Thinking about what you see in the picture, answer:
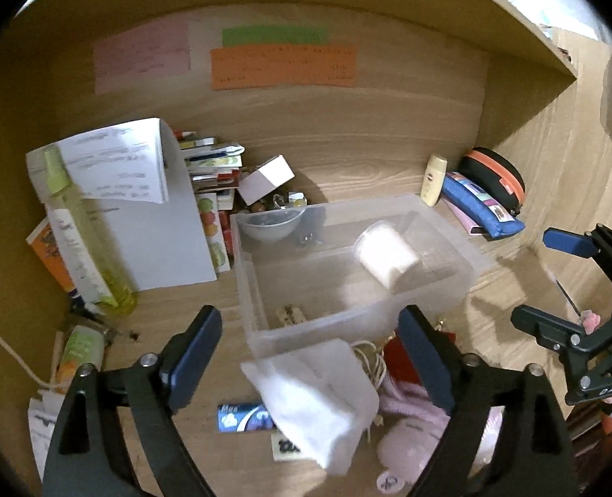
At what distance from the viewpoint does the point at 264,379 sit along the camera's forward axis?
0.161m

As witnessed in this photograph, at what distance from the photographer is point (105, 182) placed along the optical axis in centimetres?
16.3

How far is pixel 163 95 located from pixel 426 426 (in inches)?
17.39

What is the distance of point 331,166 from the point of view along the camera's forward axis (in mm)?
395

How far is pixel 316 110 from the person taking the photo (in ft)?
1.080

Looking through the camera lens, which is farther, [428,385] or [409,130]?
[409,130]

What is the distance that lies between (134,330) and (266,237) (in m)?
0.207

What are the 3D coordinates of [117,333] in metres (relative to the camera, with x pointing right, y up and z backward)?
(-0.226, -0.103, -0.225)

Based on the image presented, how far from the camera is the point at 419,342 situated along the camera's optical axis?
8.6 centimetres

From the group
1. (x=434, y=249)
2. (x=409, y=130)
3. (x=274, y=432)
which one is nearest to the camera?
(x=274, y=432)

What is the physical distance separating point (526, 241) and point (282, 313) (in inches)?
18.74

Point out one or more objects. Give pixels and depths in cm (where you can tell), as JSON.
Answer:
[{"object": "white folded cloth", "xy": [315, 397], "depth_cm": 15.4}, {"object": "green bottle", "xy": [82, 238]}, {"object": "clear plastic bin", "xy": [245, 271]}, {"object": "small beige tag", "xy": [291, 315], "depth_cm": 24.9}, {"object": "cream cylindrical tub", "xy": [386, 255], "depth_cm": 26.5}]

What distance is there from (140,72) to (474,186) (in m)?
0.571

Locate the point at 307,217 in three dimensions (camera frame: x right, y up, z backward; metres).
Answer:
(0.002, 0.038, -0.309)

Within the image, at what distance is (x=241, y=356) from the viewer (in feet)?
0.746

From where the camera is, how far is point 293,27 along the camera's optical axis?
0.238 meters

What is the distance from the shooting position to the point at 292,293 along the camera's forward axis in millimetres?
291

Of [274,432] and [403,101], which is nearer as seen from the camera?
[274,432]
